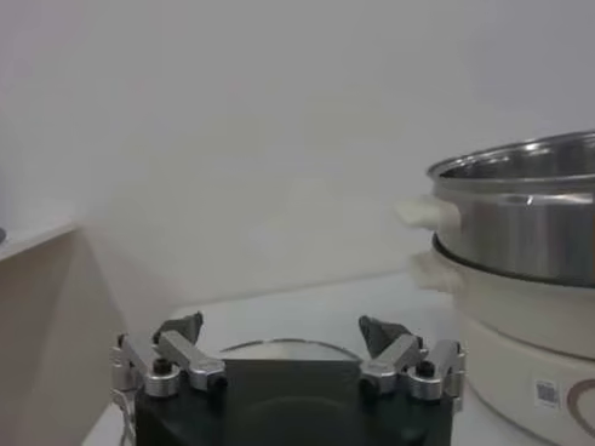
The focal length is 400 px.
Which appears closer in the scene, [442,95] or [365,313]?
[365,313]

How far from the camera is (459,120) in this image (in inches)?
27.69

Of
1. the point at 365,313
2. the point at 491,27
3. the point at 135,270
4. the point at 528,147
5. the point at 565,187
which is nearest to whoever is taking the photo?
the point at 565,187

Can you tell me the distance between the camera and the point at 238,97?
0.702 m

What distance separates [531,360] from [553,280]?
75mm

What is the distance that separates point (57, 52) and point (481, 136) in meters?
0.772

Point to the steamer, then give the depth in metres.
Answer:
(556, 229), 0.276 metres

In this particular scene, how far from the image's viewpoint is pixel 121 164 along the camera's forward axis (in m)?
0.731

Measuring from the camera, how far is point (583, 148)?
0.463 meters

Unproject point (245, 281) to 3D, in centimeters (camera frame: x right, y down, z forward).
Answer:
(-10.3, 11.4, 77.1)

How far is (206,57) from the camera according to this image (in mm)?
690

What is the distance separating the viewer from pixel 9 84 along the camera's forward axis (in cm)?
70.8

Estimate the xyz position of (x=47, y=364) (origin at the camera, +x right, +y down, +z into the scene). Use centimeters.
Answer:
(-54.7, 30.9, 82.6)

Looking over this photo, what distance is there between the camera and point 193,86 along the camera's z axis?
0.700 m

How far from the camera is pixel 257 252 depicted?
0.758m

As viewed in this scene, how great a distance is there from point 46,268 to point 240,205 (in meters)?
0.430

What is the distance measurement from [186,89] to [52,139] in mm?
281

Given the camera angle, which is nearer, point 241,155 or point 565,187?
point 565,187
